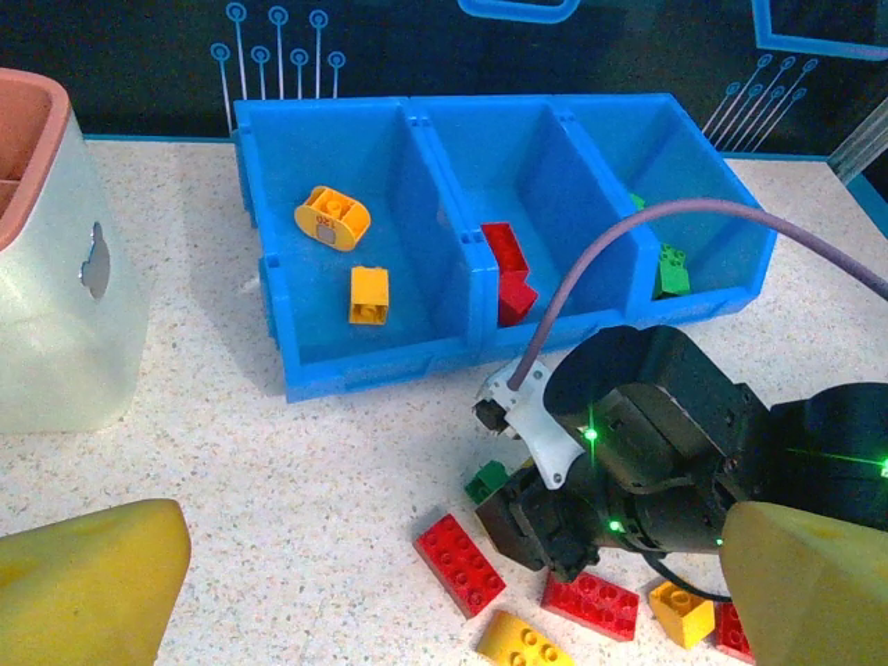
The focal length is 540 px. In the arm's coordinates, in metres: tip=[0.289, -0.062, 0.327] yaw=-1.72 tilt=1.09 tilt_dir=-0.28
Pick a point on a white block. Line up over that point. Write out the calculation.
White block: pixel (56, 321)
Spot straight below the gripper: (339, 652)
Gap right in the picture ≈ -0.177 m
Gap up in the picture ≈ 0.140 m
Picture right, in the arm's axes = (cos(yaw), sin(yaw)) = (cos(-1.72), sin(-1.72)) = (-0.149, -0.989)
Picture up, in the arm's axes = (-sin(yaw), cos(yaw)) = (0.989, -0.149)
Move = gap right × picture right + gap up × picture up = -0.177 × (-0.149, -0.989) + 0.140 × (0.989, -0.149) = (0.165, 0.154) m
New position = tip + move = (0.289, -0.062) + (0.165, 0.154) = (0.454, 0.092) m
Length of the move = √(0.165² + 0.154²) = 0.226 m
Already lined up (within 0.02 m)? 0.226 ≥ 0.02, so no
